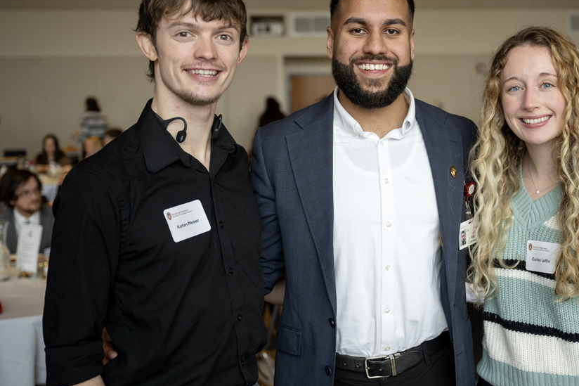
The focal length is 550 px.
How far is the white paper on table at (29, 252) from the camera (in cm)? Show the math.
Edge pixels: (31, 223), (25, 271)
Physical size ~ 27.3 cm
Size in pixels = sqrt((31 - 25)**2 + (271 - 223)**2) = 48 px
Distance = focal length * physical size / size in pixels = 550 * 27.3 / 48 = 312.8 cm
